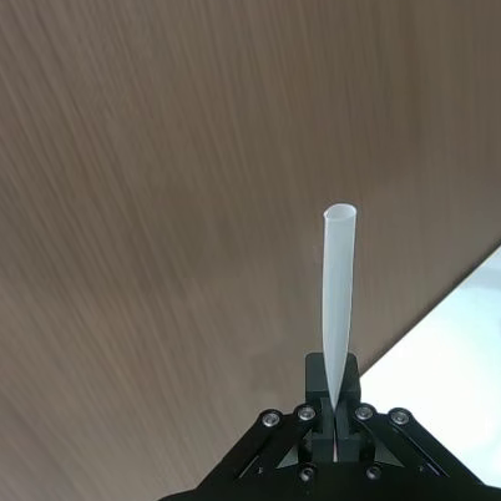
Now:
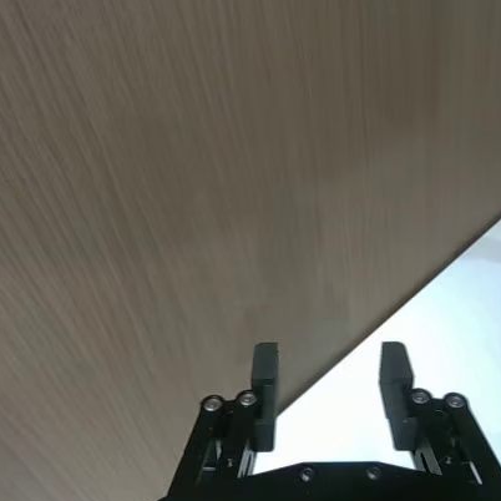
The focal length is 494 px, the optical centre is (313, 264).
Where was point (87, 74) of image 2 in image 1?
[122, 139]
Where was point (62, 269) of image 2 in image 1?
[102, 301]
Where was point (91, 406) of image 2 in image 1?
[125, 425]
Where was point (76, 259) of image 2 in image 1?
[113, 293]
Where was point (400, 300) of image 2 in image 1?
[404, 329]
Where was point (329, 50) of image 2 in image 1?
[321, 108]
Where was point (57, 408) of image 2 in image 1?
[96, 425]
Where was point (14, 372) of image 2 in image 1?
[61, 391]
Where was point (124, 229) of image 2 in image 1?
[152, 266]
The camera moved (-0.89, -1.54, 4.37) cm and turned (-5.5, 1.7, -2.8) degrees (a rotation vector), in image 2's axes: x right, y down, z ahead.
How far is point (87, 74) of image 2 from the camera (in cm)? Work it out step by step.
Match in image 1: (122, 139)
Lens distortion: small
Without the rotation = (122, 139) rotated by (5.5, -1.7, 2.8) degrees = (107, 75)
Parallax in x = 107 − 87 = 20 px
Pixels from centre = 107 − 313 = -206 px
Depth = (focal length × move right − pixels from centre × move ahead) ÷ parallax = (494 × (-0.89) − (-206) × 4.37) ÷ 20 = (-439.66 − (-900.22)) ÷ 20 = 460.56 ÷ 20 = 23.0 cm
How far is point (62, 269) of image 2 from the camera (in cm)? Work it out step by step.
Match in image 1: (102, 301)
Lens distortion: small
Without the rotation = (102, 301) rotated by (5.5, -1.7, 2.8) degrees = (84, 243)
Parallax in y = 243 − 269 = -26 px
Pixels from centre = 243 − 264 = -21 px
Depth = (focal length × move down − pixels from centre × move ahead) ÷ parallax = (494 × (-1.54) − (-21) × 4.37) ÷ (-26) = (-760.76 − (-91.77)) ÷ (-26) = -668.99 ÷ (-26) = 25.7 cm
